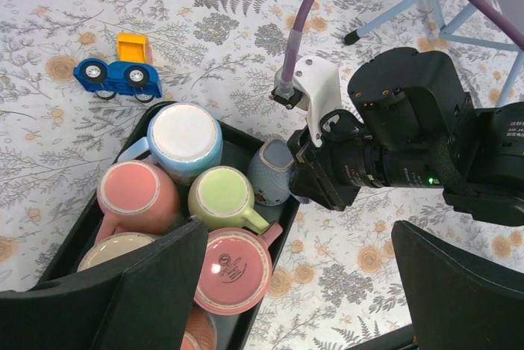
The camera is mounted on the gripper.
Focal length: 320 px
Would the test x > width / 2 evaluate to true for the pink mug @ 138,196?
No.
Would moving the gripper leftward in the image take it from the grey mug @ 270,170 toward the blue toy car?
Yes.
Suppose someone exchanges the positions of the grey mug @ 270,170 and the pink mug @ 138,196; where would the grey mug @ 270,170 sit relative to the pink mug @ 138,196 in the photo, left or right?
Left.
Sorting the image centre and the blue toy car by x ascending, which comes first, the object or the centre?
The object.
